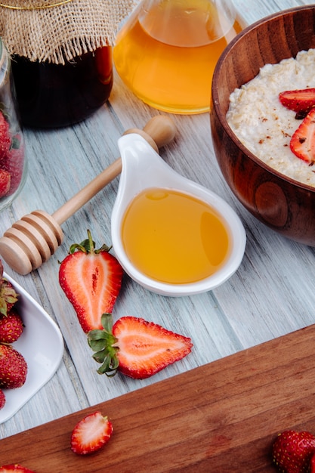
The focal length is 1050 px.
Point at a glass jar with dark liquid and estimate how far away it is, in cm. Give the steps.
Position in the image: (62, 88)
Edge pixels: (17, 100), (112, 74)
Size in the image = √((112 - 17)² + (100 - 74)²) = 98 px
True size ≈ 6.2 cm
Distance = focal length × true size / size in the image = 1050 × 6.2 / 98 = 66.4 cm
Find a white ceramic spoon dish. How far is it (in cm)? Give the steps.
Position in the image: (165, 177)
Edge pixels: (118, 140), (218, 285)
Size in the image = √((218 - 118)² + (285 - 140)²) = 176 px
True size ≈ 10.6 cm
Distance = focal length × true size / size in the image = 1050 × 10.6 / 176 = 63.2 cm
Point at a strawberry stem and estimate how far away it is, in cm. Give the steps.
Position in the image: (104, 347)
Edge pixels: (102, 314), (109, 376)
Size in the image = √((109 - 102)² + (376 - 314)²) = 62 px
True size ≈ 3.4 cm
Distance = focal length × true size / size in the image = 1050 × 3.4 / 62 = 57.6 cm
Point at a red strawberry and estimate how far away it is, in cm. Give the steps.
Position in the image: (136, 347)
Edge pixels: (88, 343), (190, 350)
Size in the image = √((190 - 88)² + (350 - 343)²) = 102 px
True size ≈ 5.7 cm
Distance = focal length × true size / size in the image = 1050 × 5.7 / 102 = 58.7 cm
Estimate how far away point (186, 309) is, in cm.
61.7
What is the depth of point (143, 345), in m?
0.589
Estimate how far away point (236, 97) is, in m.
0.634
